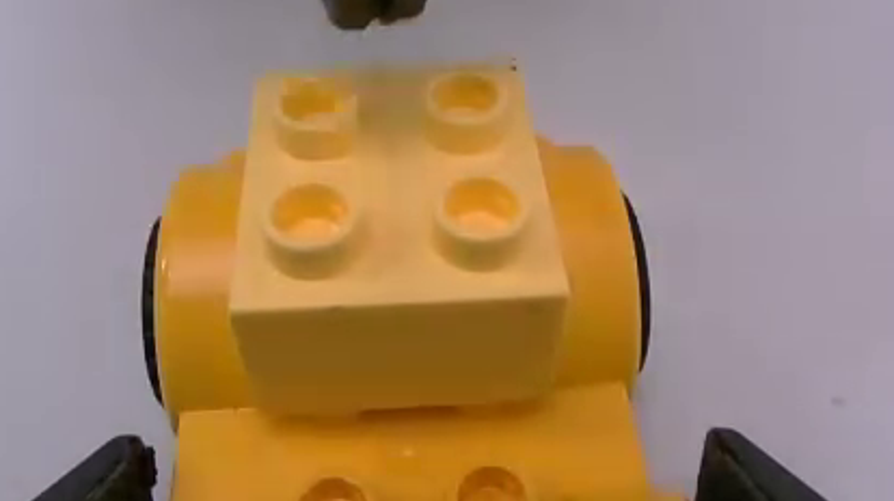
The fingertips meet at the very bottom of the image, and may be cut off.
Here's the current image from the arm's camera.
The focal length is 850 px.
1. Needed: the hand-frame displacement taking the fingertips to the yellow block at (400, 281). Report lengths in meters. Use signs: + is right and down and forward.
[-0.003, -0.029, -0.003]
